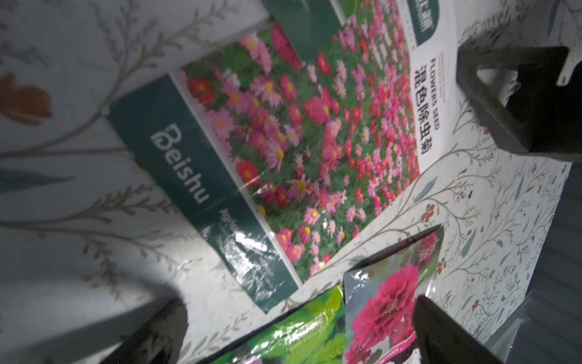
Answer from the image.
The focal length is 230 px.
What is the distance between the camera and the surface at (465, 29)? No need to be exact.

14 centimetres

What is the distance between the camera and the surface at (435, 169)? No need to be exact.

17 centimetres

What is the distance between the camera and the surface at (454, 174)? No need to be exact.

19 centimetres

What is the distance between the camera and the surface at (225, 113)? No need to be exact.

9 centimetres

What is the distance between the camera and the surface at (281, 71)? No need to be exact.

9 centimetres

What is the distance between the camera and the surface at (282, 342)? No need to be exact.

13 centimetres

